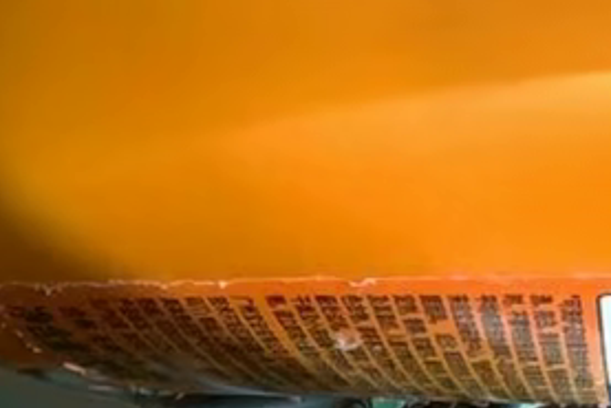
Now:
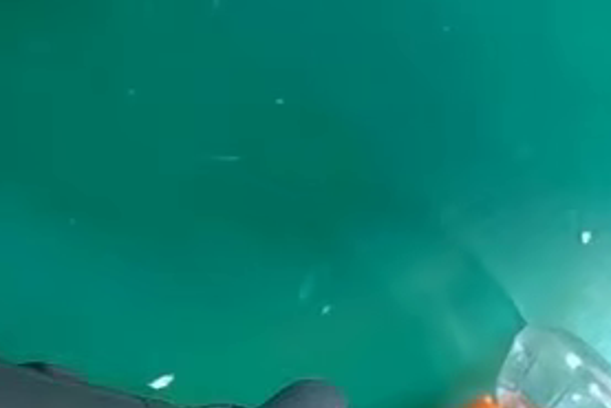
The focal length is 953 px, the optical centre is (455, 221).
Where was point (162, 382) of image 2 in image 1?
hidden
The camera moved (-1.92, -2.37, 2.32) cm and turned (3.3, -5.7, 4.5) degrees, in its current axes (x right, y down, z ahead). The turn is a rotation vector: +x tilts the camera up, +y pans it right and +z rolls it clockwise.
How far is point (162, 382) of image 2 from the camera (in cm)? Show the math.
Same point in image 1: hidden, so can't triangulate
Depth: about 23.6 cm
